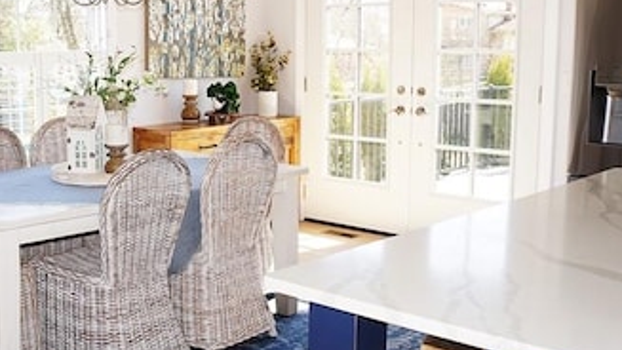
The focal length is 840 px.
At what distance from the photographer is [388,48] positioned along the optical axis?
5.83m

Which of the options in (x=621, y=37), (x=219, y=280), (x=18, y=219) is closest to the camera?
(x=18, y=219)

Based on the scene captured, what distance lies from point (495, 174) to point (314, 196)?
4.73ft

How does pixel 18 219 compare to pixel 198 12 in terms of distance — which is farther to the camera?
pixel 198 12

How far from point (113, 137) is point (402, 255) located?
1.98 metres

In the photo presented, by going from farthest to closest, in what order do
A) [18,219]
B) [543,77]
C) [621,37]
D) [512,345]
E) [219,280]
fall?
[543,77]
[621,37]
[219,280]
[18,219]
[512,345]

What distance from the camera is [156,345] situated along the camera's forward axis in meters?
3.28

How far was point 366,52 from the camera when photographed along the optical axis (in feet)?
19.6

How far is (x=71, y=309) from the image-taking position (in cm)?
320

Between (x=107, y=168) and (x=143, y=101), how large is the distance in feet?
6.71

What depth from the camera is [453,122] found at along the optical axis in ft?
18.6

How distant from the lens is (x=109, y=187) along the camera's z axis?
9.54 ft

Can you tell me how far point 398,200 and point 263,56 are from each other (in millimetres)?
1484

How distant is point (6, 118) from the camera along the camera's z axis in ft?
15.9

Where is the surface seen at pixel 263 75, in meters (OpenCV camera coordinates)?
(-0.36, -0.75, 6.27)

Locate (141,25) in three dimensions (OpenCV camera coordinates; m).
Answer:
(-1.14, -1.00, 5.53)

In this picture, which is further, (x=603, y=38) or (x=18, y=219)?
(x=603, y=38)

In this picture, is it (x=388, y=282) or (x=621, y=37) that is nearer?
(x=388, y=282)

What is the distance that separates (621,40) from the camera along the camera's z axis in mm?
4449

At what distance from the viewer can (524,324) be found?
5.01 feet

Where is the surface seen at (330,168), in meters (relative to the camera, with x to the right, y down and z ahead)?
(0.13, -0.05, 6.33)

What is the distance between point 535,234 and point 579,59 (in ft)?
8.70

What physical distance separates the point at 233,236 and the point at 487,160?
8.24 feet
